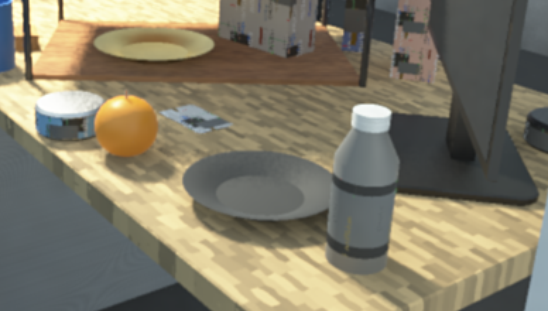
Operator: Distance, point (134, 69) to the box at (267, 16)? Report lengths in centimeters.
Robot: 23.7
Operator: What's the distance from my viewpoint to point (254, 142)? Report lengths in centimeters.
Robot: 91.9
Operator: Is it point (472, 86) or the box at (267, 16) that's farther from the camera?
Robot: box at (267, 16)
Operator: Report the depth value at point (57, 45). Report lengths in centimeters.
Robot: 120.6
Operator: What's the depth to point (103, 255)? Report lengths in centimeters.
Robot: 192.3
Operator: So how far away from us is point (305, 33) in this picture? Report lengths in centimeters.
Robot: 122.8
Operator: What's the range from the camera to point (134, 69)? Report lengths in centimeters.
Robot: 111.6
